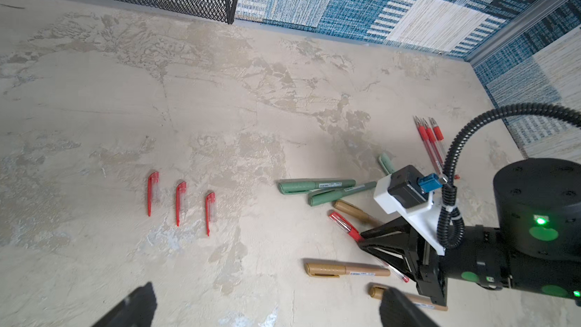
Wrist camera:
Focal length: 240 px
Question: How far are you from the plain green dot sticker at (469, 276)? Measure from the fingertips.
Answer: 27.6 cm

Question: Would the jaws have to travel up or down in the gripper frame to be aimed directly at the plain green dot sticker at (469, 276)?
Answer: down

